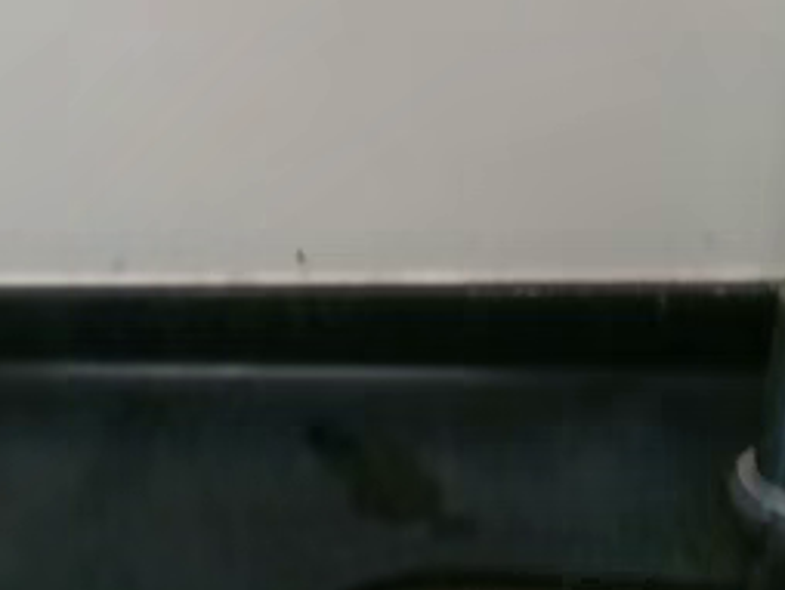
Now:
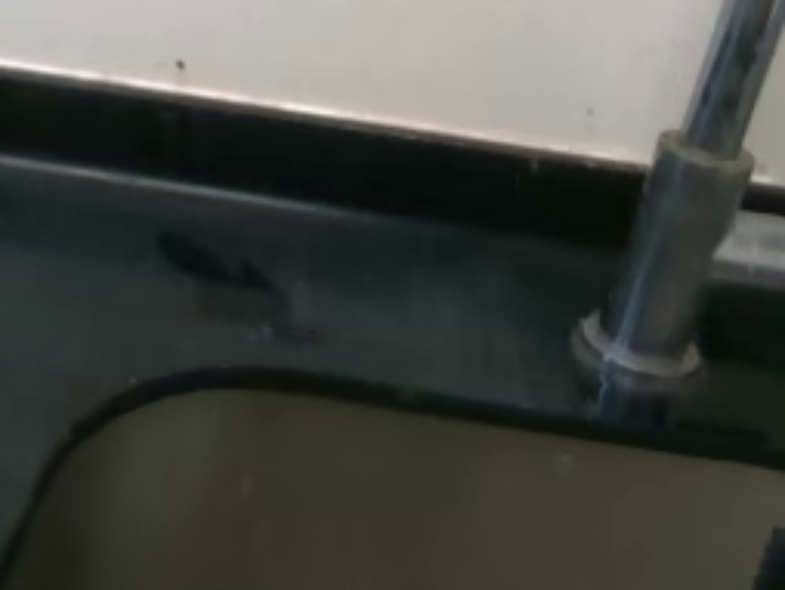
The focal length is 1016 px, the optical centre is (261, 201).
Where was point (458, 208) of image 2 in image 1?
[593, 352]
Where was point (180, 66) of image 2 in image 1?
[301, 256]
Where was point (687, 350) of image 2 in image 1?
out of view
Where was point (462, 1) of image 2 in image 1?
[558, 159]
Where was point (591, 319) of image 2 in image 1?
[747, 460]
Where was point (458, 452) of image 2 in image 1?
out of view
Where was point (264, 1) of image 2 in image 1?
[367, 190]
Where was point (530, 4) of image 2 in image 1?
[627, 151]
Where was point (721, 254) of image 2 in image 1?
out of view
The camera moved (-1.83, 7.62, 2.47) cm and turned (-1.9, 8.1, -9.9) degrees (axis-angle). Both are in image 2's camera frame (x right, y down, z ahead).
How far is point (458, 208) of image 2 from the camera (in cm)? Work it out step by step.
Same point in image 1: (593, 352)
Lens distortion: small
With the camera's turn undone = (593, 352) rotated by (1.9, -8.1, 9.9) degrees = (413, 354)
Shift in y = 354 - 208 = 146 px
Pixels from centre = 354 - 201 = 153 px
Depth = (focal length * move down - pixels from centre * move ahead) / shift = (1016 * 7.62 - 153 * 2.47) / 146 = (7741.92 - 377.91) / 146 = 7364.01 / 146 = 50.4 cm
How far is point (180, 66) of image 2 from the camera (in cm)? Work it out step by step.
Same point in image 1: (301, 256)
Lens distortion: small
With the camera's turn undone = (301, 256) rotated by (1.9, -8.1, 9.9) degrees = (151, 216)
Shift in y = 216 - 66 = 150 px
Pixels from centre = 216 - 201 = 15 px
Depth = (focal length * move down - pixels from centre * move ahead) / shift = (1016 * 7.62 - 15 * 2.47) / 150 = (7741.92 - 37.05) / 150 = 7704.87 / 150 = 51.4 cm
